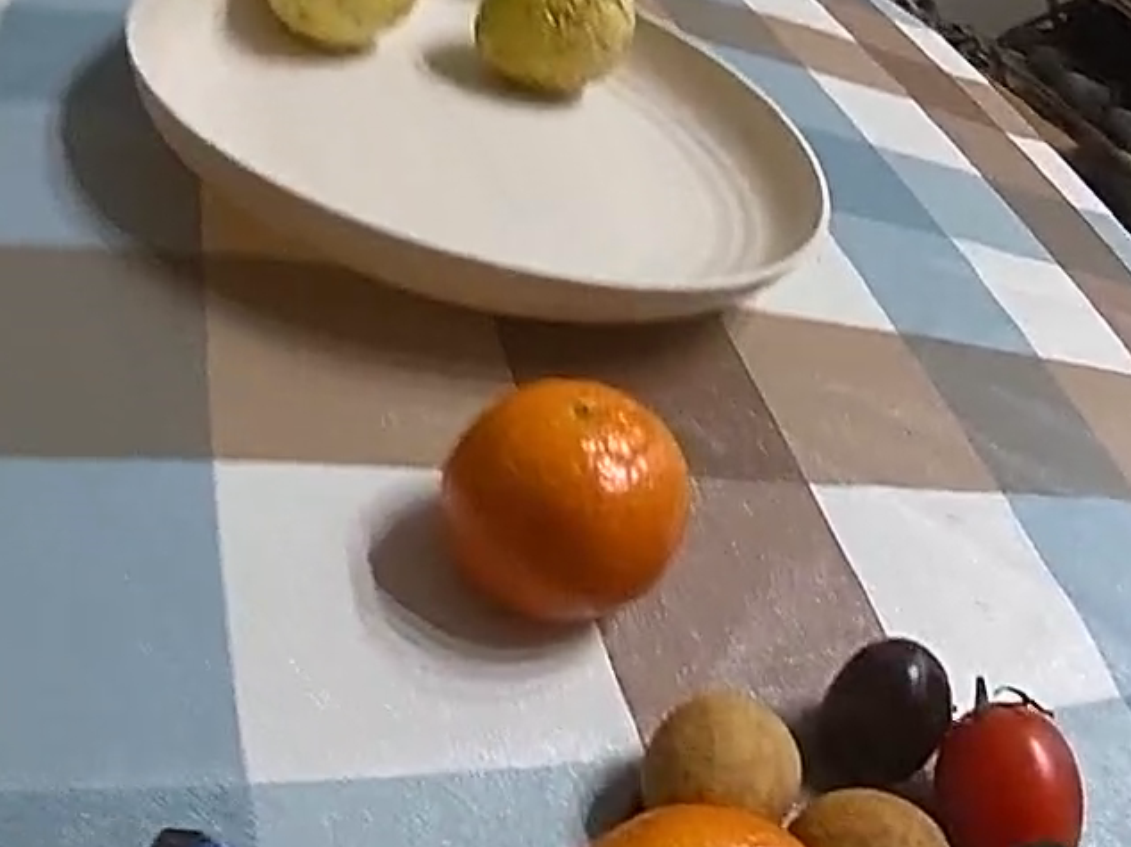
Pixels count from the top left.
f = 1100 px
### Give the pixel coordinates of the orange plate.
orange plate not visible

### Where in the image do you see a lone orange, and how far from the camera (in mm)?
(566, 523), 173 millimeters

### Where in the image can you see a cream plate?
(566, 216)

